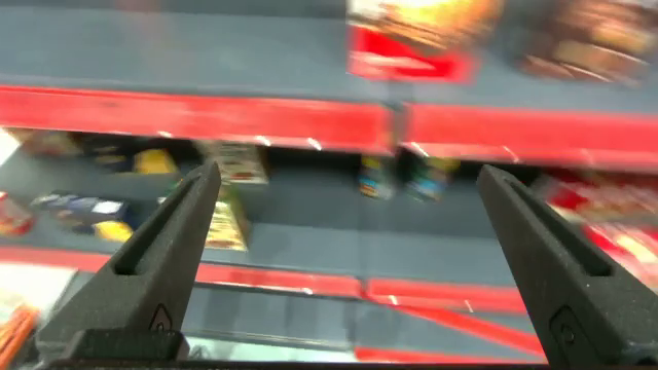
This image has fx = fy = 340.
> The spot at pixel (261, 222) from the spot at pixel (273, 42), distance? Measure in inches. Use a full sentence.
The real-world distance between the spot at pixel (261, 222) and the spot at pixel (273, 42) is approximately 15.6 in.
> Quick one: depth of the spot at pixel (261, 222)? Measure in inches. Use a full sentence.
The range from the camera to the spot at pixel (261, 222) is 26.2 in.
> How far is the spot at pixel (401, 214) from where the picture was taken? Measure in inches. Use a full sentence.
In camera coordinates, the spot at pixel (401, 214) has a depth of 26.6 in.
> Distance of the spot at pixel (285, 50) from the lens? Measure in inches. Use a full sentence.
The distance between the camera and the spot at pixel (285, 50) comes out to 13.4 in.
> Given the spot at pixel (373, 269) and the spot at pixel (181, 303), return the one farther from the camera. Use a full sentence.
Ranking the spot at pixel (373, 269) and the spot at pixel (181, 303) by depth, the farther comes out as the spot at pixel (373, 269).
